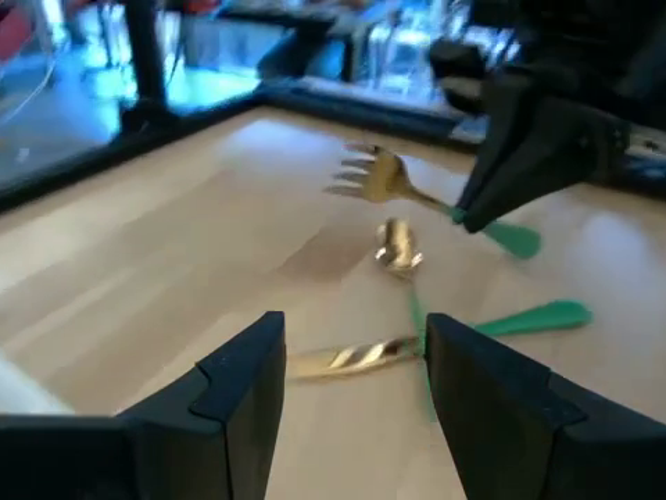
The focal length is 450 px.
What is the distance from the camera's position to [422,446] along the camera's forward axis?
0.224 meters

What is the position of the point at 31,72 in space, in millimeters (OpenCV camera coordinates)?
(-2807, -1647, 3958)

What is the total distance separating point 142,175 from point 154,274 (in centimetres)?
17.5

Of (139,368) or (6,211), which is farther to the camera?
(6,211)

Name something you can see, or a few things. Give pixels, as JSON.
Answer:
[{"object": "fork", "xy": [387, 182]}]

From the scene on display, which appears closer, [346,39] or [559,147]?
[559,147]

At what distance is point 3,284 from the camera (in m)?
0.299

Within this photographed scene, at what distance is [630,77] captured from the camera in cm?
22.9

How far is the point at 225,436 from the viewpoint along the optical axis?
58mm

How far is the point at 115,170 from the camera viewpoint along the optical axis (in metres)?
0.461

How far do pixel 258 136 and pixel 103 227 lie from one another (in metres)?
0.247

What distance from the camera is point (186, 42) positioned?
12.324ft

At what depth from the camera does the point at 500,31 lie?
2.709 ft

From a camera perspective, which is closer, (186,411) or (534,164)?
(186,411)

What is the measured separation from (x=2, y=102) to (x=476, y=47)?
4.339 m

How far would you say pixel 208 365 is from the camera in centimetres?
7.5

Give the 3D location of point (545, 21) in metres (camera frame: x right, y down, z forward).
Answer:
(0.112, -0.121, 0.246)

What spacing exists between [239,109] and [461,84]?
1.335 ft
